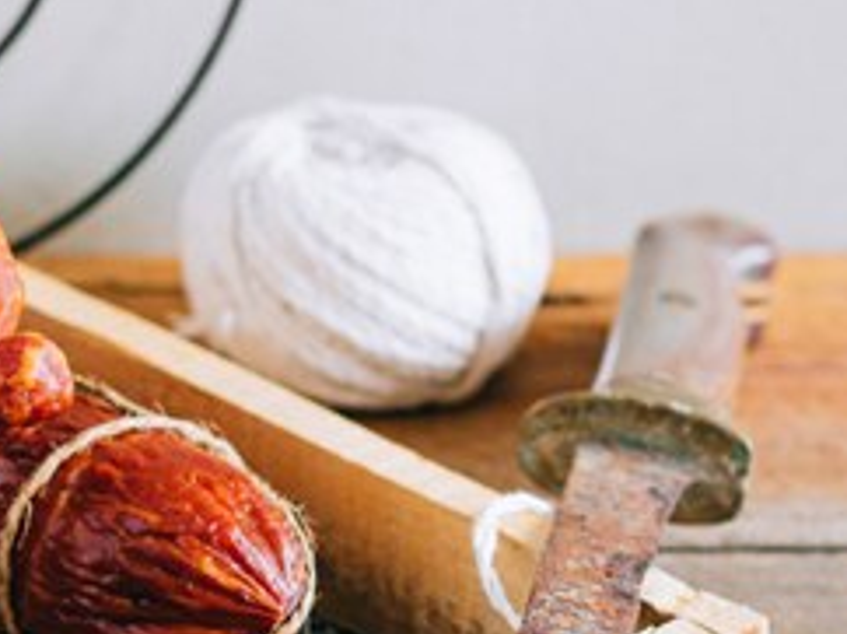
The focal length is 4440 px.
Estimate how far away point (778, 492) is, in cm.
106.5
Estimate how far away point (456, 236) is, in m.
1.08
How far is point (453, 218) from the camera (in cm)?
107.9
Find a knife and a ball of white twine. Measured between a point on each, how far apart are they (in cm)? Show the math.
Knife: at (635, 460), depth ≈ 97.0 cm
Ball of white twine: at (365, 250), depth ≈ 107.2 cm
Difference in the image plane ≈ 7.3 cm
Depth difference = 107.2 - 97.0 = 10.2 cm
Distance = √(difference in the image plane² + depth difference²) = √(7.3² + 10.2²) = 12.5 cm
